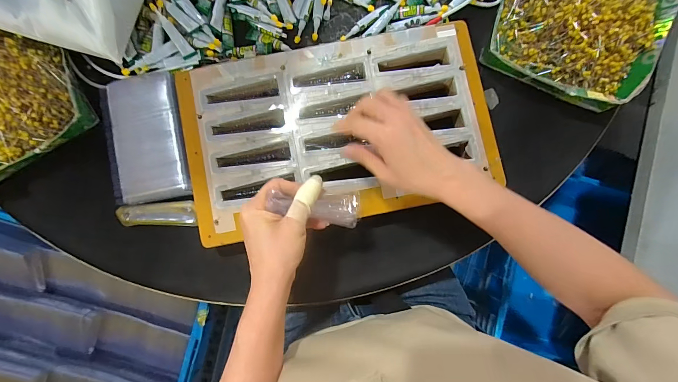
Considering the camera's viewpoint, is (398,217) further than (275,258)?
Yes

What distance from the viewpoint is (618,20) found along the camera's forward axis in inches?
16.08

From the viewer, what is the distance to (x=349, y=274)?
41.9 centimetres

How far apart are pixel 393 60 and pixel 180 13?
0.301 metres

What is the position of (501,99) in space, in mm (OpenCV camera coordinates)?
(229, -129, 438)

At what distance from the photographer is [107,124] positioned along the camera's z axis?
1.351 ft

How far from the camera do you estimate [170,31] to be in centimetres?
42.0

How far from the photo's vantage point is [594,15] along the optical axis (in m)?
0.406

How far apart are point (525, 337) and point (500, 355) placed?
1.748 ft

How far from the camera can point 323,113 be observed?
40.0 cm

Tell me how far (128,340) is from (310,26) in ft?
2.203

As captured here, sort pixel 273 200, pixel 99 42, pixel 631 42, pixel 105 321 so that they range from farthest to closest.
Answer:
1. pixel 105 321
2. pixel 631 42
3. pixel 99 42
4. pixel 273 200

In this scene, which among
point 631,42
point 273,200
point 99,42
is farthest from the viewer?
point 631,42

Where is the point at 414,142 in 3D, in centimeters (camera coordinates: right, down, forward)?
(7.1, -4.6, 29.5)

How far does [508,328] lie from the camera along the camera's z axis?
696mm

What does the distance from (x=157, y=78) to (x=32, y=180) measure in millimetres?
214

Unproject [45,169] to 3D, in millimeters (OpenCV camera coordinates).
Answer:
(-398, -28, 422)

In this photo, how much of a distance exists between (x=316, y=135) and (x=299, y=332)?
28.3 centimetres

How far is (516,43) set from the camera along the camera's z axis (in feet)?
1.467

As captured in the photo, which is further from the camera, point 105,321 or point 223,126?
point 105,321

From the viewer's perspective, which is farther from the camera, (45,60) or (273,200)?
(45,60)

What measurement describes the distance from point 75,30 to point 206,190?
0.808 ft

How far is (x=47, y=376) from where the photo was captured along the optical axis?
554 millimetres
